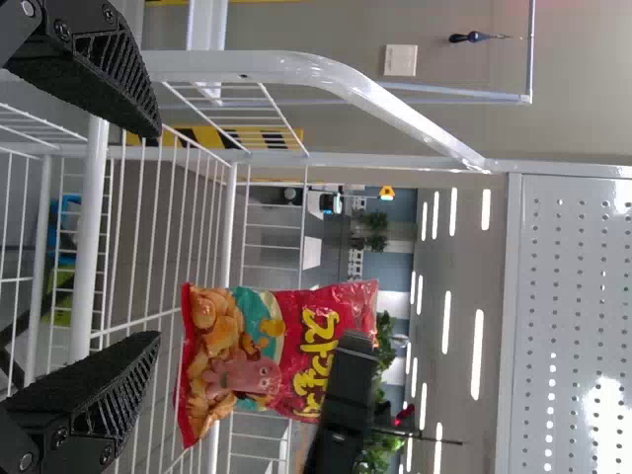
Input: Please report the distance between the lens and the pale perforated panel @ (578, 316).
Output: 44.3 centimeters
Input: What's the distance from my viewpoint to the spot at pixel (274, 312)?
Output: 41.6 centimeters
Input: What is the distance between the camera and the spot at pixel (85, 242)?
Output: 24.7 centimeters
Input: Taking depth into account, what's the distance between the pale perforated panel @ (578, 316) and the spot at pixel (583, 48)?
Output: 137.3 centimeters
Input: Which is farther away in this picture, the spot at pixel (248, 30) or the spot at pixel (591, 358)?
Output: the spot at pixel (248, 30)
